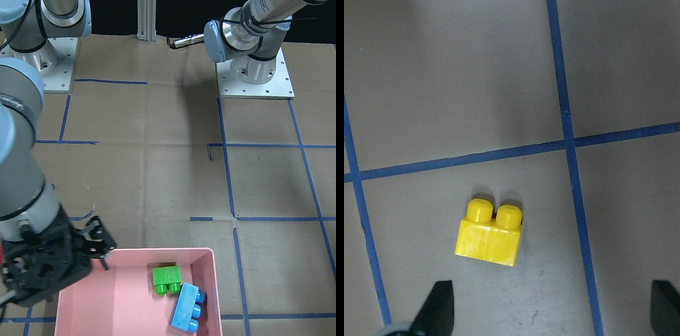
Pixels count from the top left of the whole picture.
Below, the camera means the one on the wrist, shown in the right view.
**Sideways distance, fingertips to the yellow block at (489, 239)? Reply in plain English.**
The left/right gap between the gripper fingers and the yellow block at (489, 239) measures 2.1 inches left.

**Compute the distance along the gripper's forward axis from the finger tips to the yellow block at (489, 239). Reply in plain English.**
The forward distance from the fingertips along the gripper's pointing direction to the yellow block at (489, 239) is 6.6 inches.

